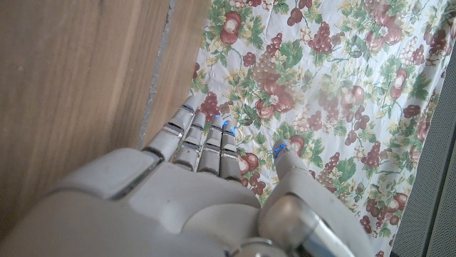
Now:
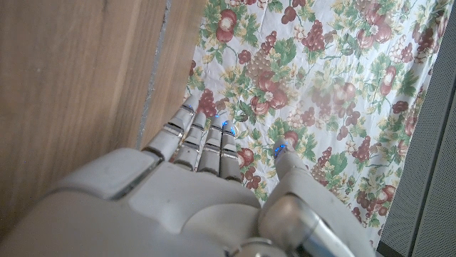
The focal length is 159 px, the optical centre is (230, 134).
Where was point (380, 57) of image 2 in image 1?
[390, 59]
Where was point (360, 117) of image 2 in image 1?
[369, 121]
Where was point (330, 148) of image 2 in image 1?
[338, 154]
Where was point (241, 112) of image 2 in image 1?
[246, 116]
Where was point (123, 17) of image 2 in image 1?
[123, 14]
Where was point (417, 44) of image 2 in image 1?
[429, 46]
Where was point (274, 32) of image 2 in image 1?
[280, 34]
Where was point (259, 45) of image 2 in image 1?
[264, 47]
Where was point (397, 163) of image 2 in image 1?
[409, 169]
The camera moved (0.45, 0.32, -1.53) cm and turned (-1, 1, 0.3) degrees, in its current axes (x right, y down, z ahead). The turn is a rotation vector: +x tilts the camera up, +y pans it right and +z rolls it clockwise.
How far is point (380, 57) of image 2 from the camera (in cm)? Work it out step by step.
In image 1: (390, 59)
Lens distortion: small, but non-square pixels can throw off triangulation
Depth by eye ≈ 56.5 cm
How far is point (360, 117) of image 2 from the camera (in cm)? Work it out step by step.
In image 1: (369, 121)
Lens distortion: small
Corrected for the turn = (369, 121) rotated by (1, -1, -0.3) degrees = (364, 118)
Parallax in x = 364 - 360 = 4 px, too small to triangulate
Depth by eye ≈ 58.4 cm
